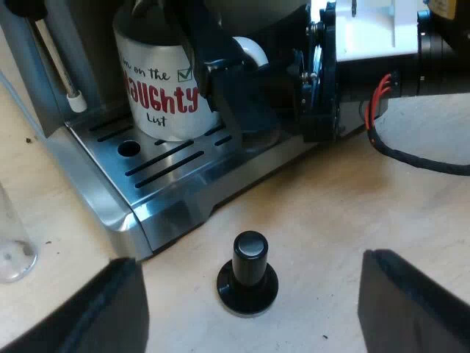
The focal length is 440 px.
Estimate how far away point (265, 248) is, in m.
0.308
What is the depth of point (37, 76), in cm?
35.2
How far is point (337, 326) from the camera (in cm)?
34.4
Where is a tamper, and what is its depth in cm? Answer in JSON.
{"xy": [247, 273], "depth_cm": 32.0}
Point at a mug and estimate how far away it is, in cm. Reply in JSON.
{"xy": [165, 88], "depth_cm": 33.6}
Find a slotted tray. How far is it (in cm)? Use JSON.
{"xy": [169, 165], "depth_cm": 36.6}
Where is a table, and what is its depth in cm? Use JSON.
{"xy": [330, 206], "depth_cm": 41.6}
